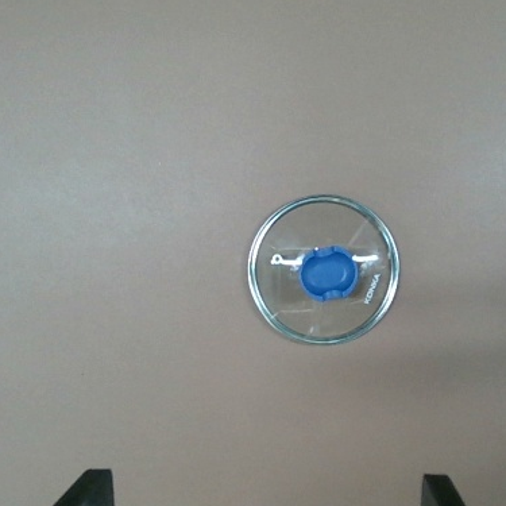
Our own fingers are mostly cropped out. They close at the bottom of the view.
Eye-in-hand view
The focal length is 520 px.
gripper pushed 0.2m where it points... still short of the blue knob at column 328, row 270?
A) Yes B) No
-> A)
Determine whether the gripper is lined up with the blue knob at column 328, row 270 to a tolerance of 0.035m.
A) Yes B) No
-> B)
